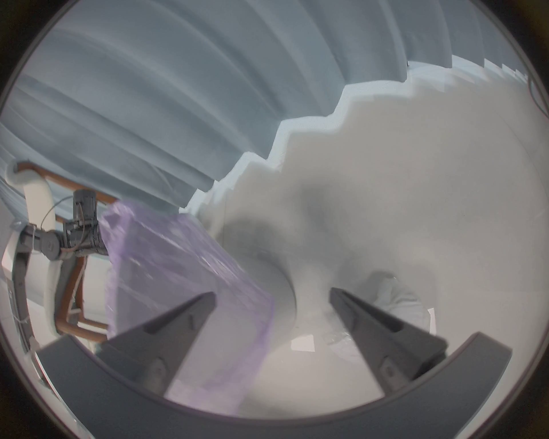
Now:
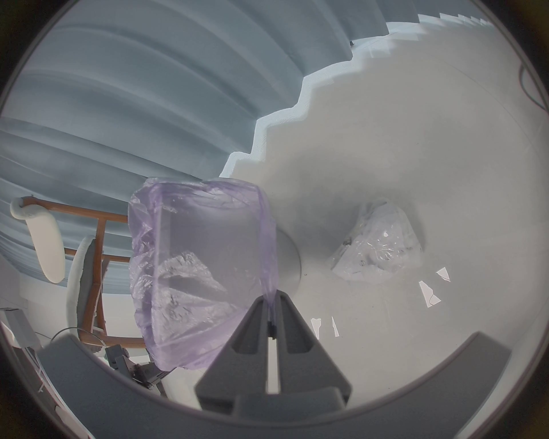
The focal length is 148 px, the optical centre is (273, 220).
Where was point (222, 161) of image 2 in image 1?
[233, 160]
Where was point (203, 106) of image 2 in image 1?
[221, 94]
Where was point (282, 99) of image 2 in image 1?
[316, 104]
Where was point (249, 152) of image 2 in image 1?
[265, 156]
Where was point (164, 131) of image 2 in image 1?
[174, 114]
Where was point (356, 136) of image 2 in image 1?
[397, 177]
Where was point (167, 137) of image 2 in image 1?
[176, 122]
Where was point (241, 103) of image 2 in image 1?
[268, 98]
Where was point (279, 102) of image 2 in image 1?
[312, 107]
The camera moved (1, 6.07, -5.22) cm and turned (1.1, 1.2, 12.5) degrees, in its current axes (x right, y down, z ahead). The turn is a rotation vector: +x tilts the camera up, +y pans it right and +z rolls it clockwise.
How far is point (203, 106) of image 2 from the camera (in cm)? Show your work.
Same point in image 1: (221, 94)
Lens distortion: too large to triangulate
Depth by eye ≈ 29.5 cm
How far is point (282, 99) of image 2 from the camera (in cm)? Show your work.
Same point in image 1: (316, 104)
Lens distortion: too large to triangulate
Depth by eye ≈ 33.9 cm
